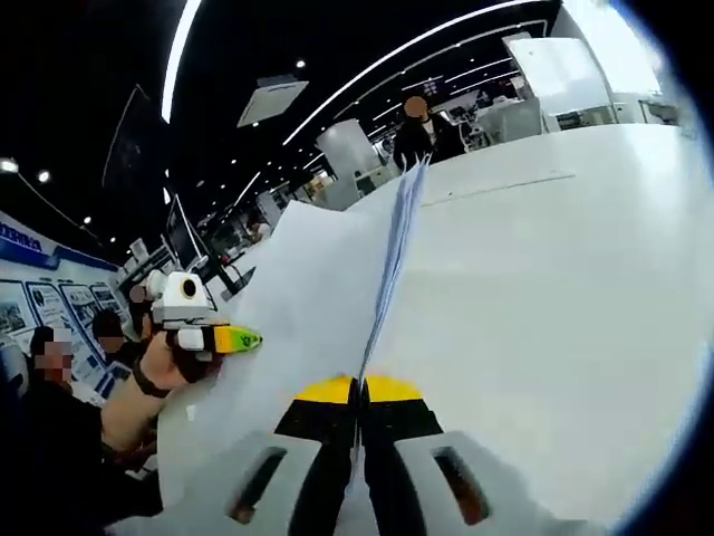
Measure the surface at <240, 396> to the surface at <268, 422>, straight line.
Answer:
Roughly 6.2 cm.
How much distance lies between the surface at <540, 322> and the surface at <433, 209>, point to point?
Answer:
Roughly 30.6 cm in a straight line.
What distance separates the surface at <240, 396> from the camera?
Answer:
The camera is 17.8 cm from the surface at <240, 396>.
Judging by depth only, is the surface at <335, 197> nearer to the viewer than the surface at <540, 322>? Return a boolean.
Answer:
False
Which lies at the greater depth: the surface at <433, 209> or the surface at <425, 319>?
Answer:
The surface at <433, 209> is more distant.
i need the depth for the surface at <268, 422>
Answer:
13.6 cm, roughly.
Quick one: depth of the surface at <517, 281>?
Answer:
It's about 14.3 cm away.
